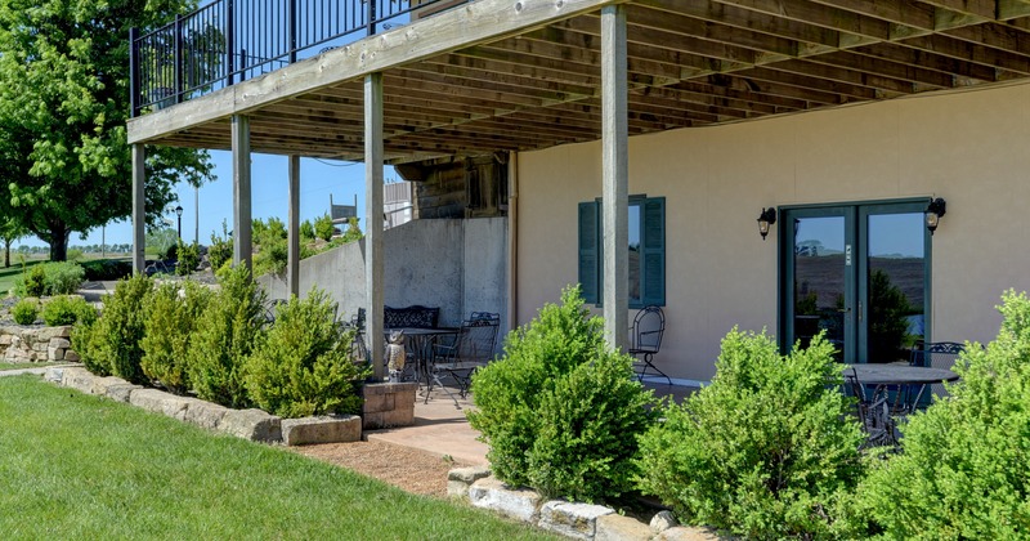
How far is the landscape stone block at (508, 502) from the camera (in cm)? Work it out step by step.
Opposite edges: (469, 487), (538, 510)
Physical size ≈ 38.1 cm
Size in pixels = sqrt((538 - 469)^2 + (510 - 487)^2) = 73 px
Focal length ≈ 980 px
Depth = focal length * physical size / size in pixels = 980 * 38.1 / 73 = 511.5 cm
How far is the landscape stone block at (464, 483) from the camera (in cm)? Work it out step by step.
Opposite edges: (447, 474), (490, 474)
Physical size ≈ 24.0 cm
Size in pixels = 490 - 447 = 43 px
Depth = focal length * physical size / size in pixels = 980 * 24.0 / 43 = 547.0 cm
